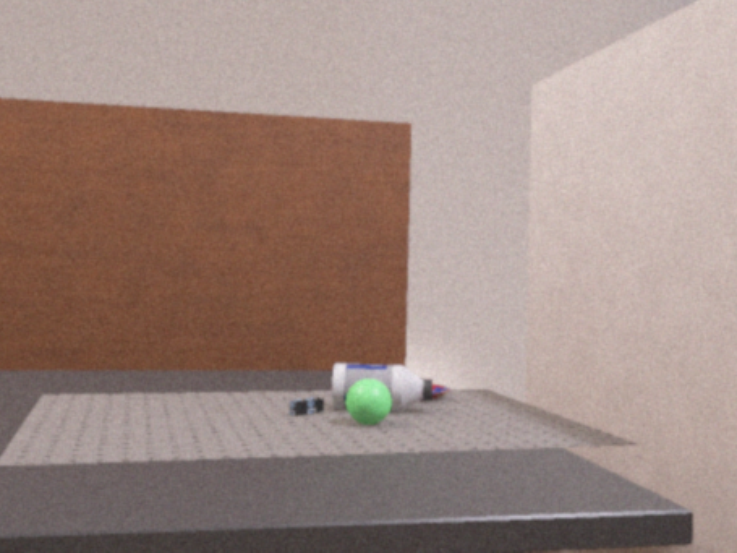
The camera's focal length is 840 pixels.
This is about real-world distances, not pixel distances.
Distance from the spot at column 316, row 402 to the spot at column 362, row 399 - 0.115 m
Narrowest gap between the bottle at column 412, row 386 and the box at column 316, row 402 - 0.011 m
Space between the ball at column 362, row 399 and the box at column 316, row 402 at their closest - 0.070 m
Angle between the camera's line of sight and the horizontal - 1°
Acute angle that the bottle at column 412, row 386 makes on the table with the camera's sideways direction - 4°
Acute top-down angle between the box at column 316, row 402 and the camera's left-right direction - 48°
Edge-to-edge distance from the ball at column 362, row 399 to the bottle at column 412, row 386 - 0.046 m
